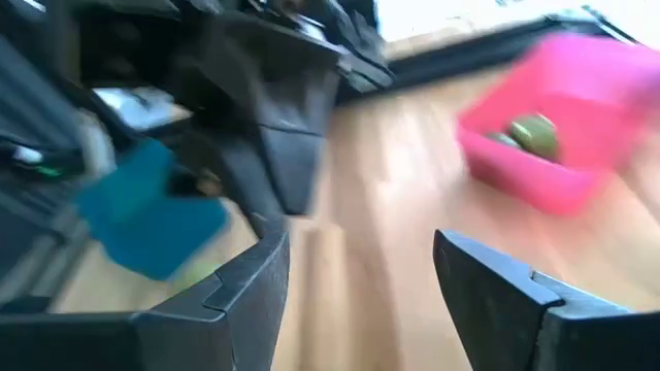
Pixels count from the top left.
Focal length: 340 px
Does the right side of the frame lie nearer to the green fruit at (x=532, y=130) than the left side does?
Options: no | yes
yes
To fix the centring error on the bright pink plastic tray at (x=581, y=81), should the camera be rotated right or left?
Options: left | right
right
